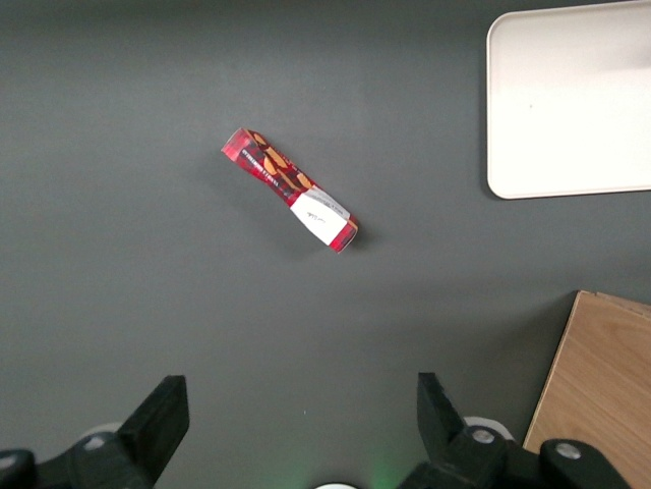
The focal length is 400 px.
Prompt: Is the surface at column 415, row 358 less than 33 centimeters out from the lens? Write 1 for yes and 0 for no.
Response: 0

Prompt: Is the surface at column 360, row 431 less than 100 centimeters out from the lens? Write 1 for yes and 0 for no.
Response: 1

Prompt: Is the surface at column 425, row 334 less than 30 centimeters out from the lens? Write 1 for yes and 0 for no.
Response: 0

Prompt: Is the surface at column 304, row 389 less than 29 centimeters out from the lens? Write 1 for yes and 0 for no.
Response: 0

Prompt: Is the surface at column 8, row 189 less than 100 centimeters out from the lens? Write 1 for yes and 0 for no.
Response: 1

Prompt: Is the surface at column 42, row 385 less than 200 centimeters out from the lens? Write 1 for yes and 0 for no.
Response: 1

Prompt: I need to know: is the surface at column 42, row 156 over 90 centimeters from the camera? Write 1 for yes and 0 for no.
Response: 0

